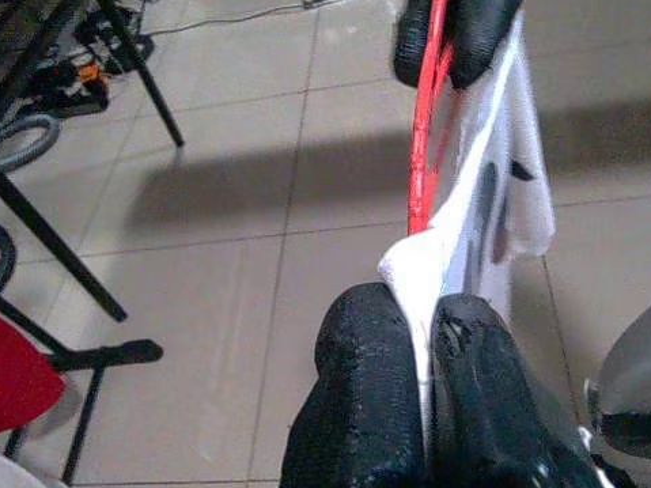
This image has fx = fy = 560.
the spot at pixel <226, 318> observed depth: 44.2 inches
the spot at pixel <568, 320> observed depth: 37.8 inches
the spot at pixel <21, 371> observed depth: 35.3 inches
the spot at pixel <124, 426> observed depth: 40.6 inches
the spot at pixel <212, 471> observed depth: 36.7 inches
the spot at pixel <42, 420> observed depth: 42.6 inches
